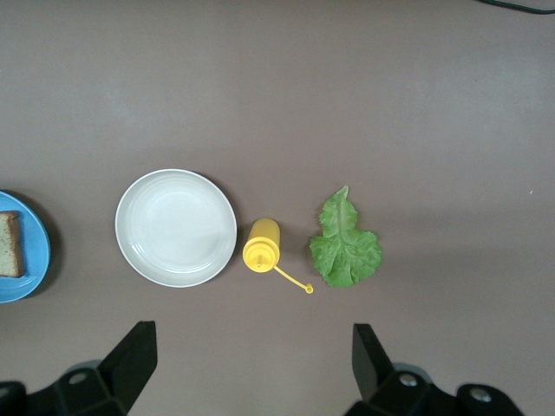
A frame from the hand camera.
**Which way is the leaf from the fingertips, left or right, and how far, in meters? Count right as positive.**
0.125

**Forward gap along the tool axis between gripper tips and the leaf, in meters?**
0.395

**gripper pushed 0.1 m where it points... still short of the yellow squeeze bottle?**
Yes.

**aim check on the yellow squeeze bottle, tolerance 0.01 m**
No.

